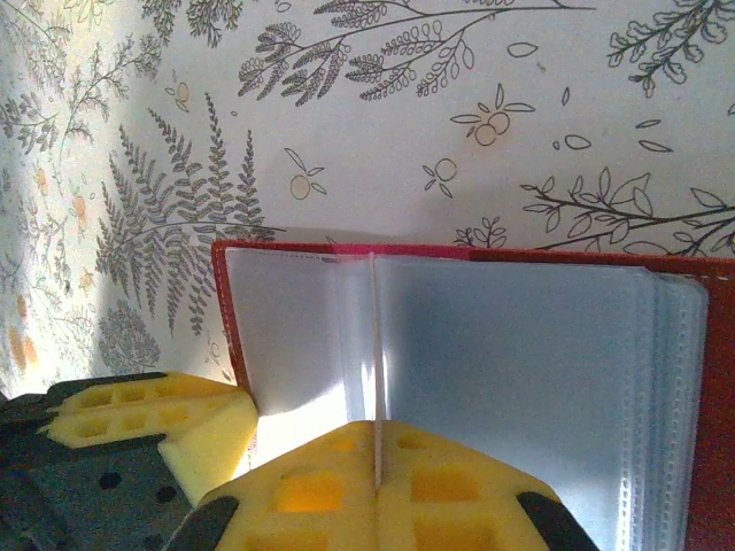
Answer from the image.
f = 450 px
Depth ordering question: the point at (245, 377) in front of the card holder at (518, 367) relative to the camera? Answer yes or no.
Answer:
No
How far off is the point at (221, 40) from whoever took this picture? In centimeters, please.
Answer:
About 15.5 cm
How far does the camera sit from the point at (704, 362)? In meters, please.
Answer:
About 0.080 m
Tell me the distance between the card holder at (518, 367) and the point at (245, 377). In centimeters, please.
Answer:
About 10.9 cm
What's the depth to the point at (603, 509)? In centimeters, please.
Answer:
About 9.5 cm
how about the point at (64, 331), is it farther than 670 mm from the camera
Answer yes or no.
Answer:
No
